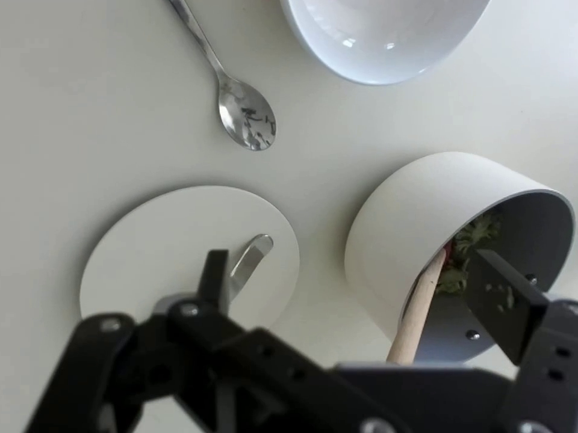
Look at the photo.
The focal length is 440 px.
- From the camera, how far is the surface at (423, 82)?
- 418 millimeters.
- Depth comparison between the surface at (314, 150) and the surface at (24, 246): which is farther?
- The surface at (314, 150).
- Of the surface at (567, 252) and the surface at (377, 73), which one is farther from the camera?
- The surface at (567, 252).
- What's the camera's distance to the surface at (519, 355)?
- 132 millimeters.
